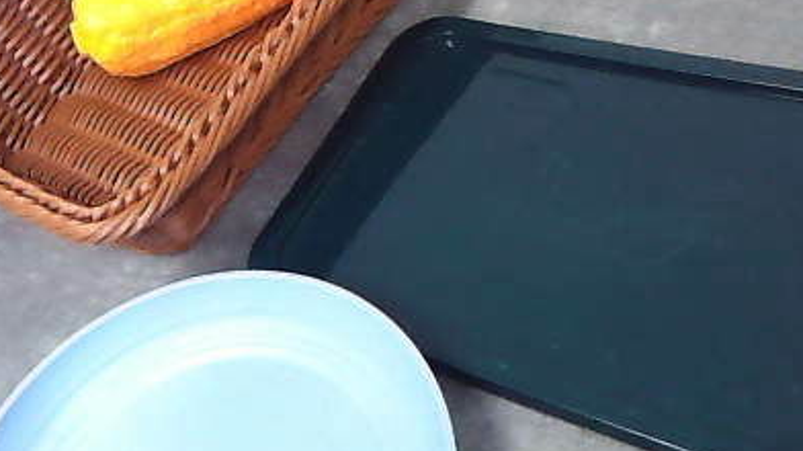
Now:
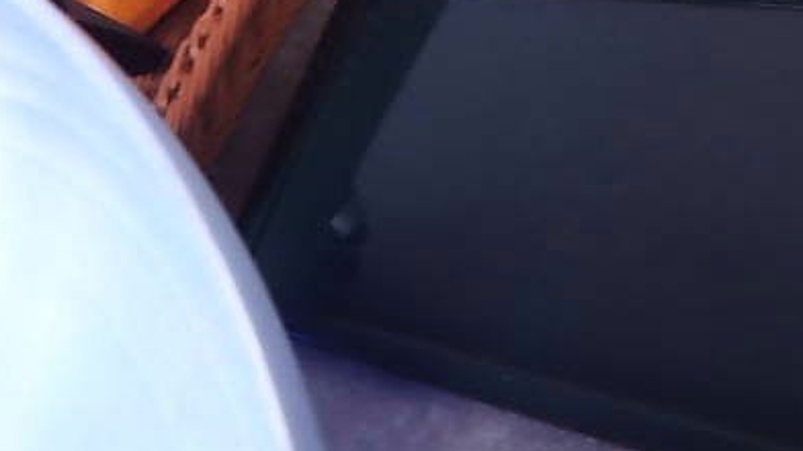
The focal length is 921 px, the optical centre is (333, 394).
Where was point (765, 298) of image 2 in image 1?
[737, 322]
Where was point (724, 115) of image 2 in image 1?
[714, 175]
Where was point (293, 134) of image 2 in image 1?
[333, 151]
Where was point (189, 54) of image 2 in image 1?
[259, 59]
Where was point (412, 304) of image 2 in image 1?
[425, 300]
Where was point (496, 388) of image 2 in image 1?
[494, 375]
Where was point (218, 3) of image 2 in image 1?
[291, 21]
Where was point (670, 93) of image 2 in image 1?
[670, 153]
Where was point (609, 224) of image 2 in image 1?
[608, 251]
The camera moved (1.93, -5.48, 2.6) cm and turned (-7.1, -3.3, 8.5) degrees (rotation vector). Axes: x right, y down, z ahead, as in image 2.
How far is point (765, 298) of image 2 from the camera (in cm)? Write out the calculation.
Same point in image 1: (737, 322)
Lens distortion: small
Corrected for the turn = (737, 322) rotated by (7.1, 3.3, -8.5) degrees = (787, 136)
Parallax in y = 136 - 298 = -162 px
Pixels from centre = 136 - 394 = -258 px
Depth = (focal length * move down - pixels from centre * move ahead) / parallax = (921 * (-5.48) - (-258) * 2.6) / (-162) = (-5047.08 - (-670.8)) / (-162) = -4376.28 / (-162) = 27.0 cm
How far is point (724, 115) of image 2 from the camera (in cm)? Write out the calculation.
Same point in image 1: (714, 175)
Lens distortion: small
Corrected for the turn = (714, 175) rotated by (7.1, 3.3, -8.5) degrees = (747, -20)
Parallax in y = -20 - 115 = -135 px
Pixels from centre = -20 - 394 = -414 px
Depth = (focal length * move down - pixels from centre * move ahead) / parallax = (921 * (-5.48) - (-414) * 2.6) / (-135) = (-5047.08 - (-1076.4)) / (-135) = -3970.68 / (-135) = 29.4 cm
